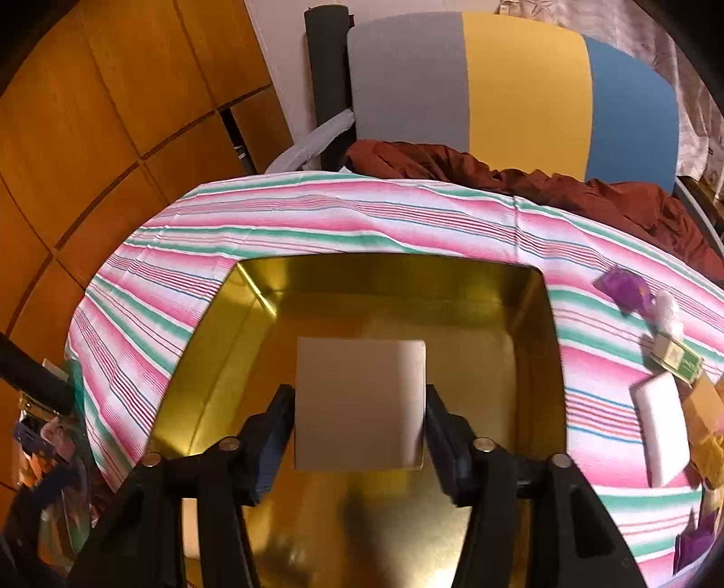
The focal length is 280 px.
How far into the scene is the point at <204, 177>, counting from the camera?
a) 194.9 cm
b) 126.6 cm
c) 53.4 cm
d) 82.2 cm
d
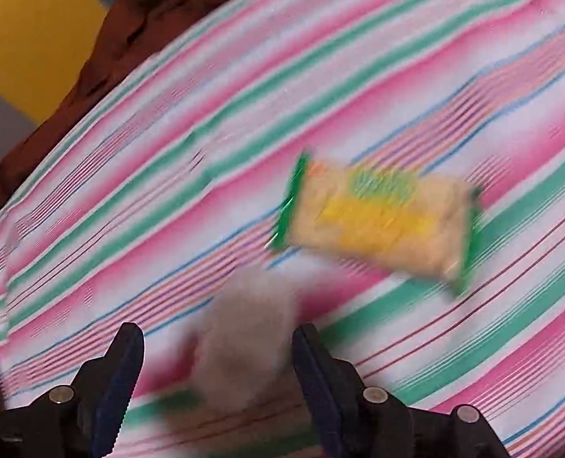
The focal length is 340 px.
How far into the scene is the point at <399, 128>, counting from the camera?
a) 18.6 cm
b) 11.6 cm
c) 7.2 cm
a
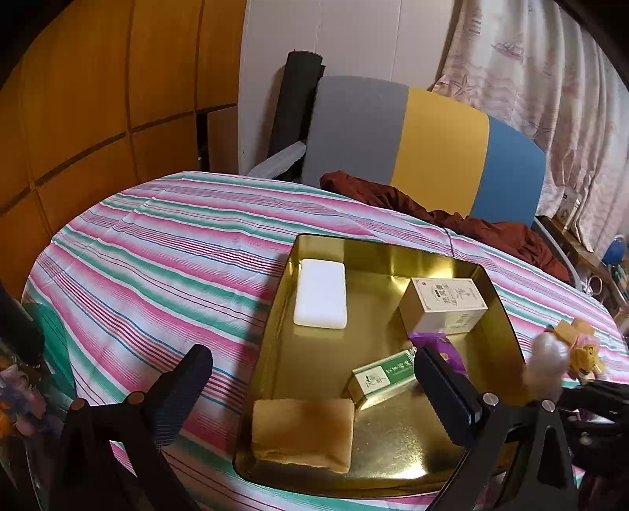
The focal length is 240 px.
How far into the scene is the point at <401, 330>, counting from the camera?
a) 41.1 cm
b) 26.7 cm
b
